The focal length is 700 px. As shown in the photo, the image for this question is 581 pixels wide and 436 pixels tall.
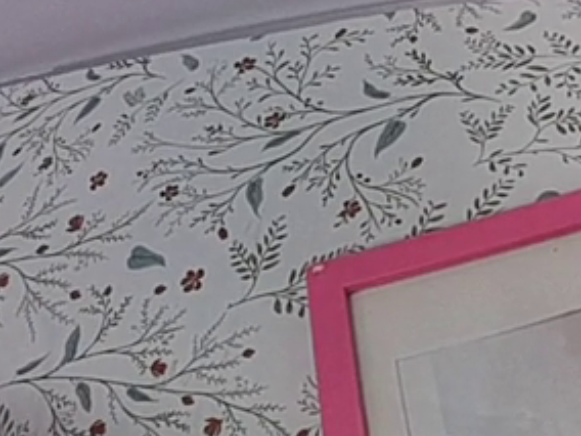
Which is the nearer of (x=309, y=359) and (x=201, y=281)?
(x=309, y=359)

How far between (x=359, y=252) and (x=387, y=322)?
2.24 inches

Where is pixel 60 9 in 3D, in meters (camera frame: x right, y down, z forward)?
(-0.219, -0.190, 0.610)

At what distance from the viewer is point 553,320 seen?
32.8 centimetres

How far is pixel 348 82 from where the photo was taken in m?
0.490

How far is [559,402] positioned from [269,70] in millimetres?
335

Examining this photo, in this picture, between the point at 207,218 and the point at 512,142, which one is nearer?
the point at 512,142

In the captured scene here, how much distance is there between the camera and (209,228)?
456 mm

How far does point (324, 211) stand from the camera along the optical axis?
0.430m

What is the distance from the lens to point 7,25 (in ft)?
2.090

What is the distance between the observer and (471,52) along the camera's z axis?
0.466m

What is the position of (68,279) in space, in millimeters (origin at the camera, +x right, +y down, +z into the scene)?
(-157, 44, 476)

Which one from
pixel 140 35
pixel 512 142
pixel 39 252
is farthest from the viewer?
pixel 140 35

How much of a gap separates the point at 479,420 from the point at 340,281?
0.108 m

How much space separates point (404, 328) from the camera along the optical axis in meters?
0.354

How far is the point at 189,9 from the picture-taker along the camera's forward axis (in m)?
0.588

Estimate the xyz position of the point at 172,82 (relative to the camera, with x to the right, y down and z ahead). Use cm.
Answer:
(-9.8, -11.0, 56.4)

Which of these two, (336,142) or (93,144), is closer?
(336,142)

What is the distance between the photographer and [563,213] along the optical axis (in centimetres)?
35.1

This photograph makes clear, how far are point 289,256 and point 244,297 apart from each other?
0.036 m

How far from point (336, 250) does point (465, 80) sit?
0.149 meters

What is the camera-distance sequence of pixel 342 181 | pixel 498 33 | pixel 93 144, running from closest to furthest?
pixel 342 181
pixel 498 33
pixel 93 144

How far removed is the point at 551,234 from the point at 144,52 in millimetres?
407
